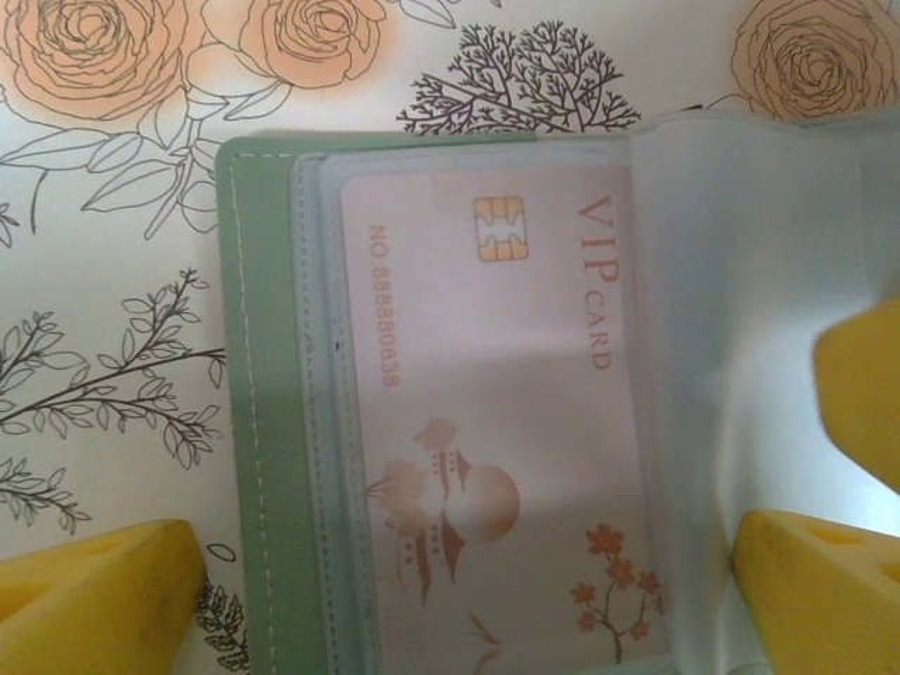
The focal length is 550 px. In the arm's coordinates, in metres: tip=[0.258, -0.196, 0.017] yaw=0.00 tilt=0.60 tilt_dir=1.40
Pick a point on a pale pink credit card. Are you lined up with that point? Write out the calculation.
Pale pink credit card: pixel (513, 568)
Going straight down, the gripper lands at: (465, 538)
Gap right in the image ≈ 0.008 m
Gap up in the image ≈ -0.005 m
Image right, in the arm's axes = (cos(yaw), sin(yaw)) = (cos(0.00), sin(0.00)) = (1.000, 0.000)
Image up, in the arm's axes = (-sin(yaw), cos(yaw)) = (0.000, 1.000)
Move = gap right · image right + gap up · image up = 0.008 · (1.000, 0.000) + (-0.005) · (0.000, 1.000) = (0.008, -0.005) m
Goal = tip + move = (0.258, -0.196) + (0.008, -0.005) = (0.266, -0.201) m
Distance to move = √(0.008² + (-0.005)²) = 0.009 m
Lined up (within 0.02 m)? 0.009 < 0.02, so yes
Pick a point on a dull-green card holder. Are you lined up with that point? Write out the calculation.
Dull-green card holder: pixel (291, 639)
Going straight down, the gripper lands at: (465, 538)
Gap right in the image ≈ -0.029 m
Gap up in the image ≈ -0.015 m
Image right, in the arm's axes = (cos(yaw), sin(yaw)) = (cos(0.00), sin(0.00)) = (1.000, 0.000)
Image up, in the arm's axes = (-sin(yaw), cos(yaw)) = (0.000, 1.000)
Move = gap right · image right + gap up · image up = -0.029 · (1.000, 0.000) + (-0.015) · (0.000, 1.000) = (-0.029, -0.015) m
Goal = tip + move = (0.258, -0.196) + (-0.029, -0.015) = (0.229, -0.211) m
Distance to move = √((-0.029)² + (-0.015)²) = 0.033 m
Lined up (within 0.02 m)? 0.033 ≥ 0.02, so no
